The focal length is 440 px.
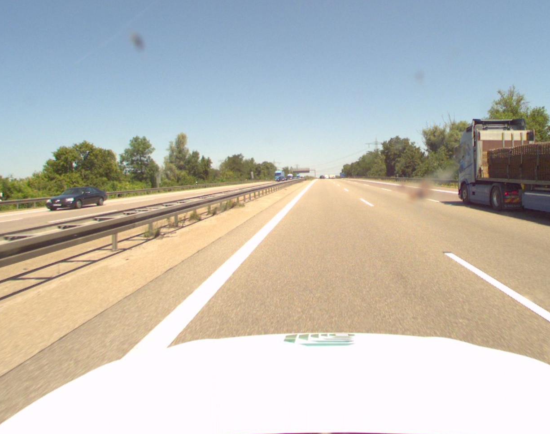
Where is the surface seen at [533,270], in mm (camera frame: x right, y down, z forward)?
(3946, 807, 6420)

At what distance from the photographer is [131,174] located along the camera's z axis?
7488 cm

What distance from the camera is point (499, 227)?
11286 mm

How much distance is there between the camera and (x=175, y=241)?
1039 centimetres

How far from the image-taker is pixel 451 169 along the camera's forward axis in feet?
171

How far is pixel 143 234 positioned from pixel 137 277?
5308 millimetres

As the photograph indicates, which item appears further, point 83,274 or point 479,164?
point 479,164

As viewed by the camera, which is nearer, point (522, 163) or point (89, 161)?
point (522, 163)

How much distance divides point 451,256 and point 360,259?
1.61m

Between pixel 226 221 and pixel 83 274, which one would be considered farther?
pixel 226 221

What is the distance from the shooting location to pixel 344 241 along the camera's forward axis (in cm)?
963

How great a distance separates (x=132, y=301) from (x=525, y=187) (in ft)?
43.5

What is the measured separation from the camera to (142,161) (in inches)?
2888

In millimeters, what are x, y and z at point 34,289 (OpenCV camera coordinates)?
(-3287, 948, 6497)

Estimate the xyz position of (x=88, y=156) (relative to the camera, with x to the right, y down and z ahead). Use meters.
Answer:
(-21.75, -7.25, 53.08)

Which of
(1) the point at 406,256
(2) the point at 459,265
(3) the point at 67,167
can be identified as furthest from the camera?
(3) the point at 67,167

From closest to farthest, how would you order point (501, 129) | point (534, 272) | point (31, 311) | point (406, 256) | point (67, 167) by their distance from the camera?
point (31, 311)
point (534, 272)
point (406, 256)
point (501, 129)
point (67, 167)

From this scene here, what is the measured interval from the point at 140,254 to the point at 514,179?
12.7m

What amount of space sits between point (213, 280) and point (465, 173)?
1707 centimetres

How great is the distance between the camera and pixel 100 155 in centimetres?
5770

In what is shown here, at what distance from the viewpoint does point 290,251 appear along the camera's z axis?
8.59 m

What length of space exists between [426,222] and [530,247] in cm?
463

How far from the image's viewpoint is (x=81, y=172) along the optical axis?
5244 centimetres
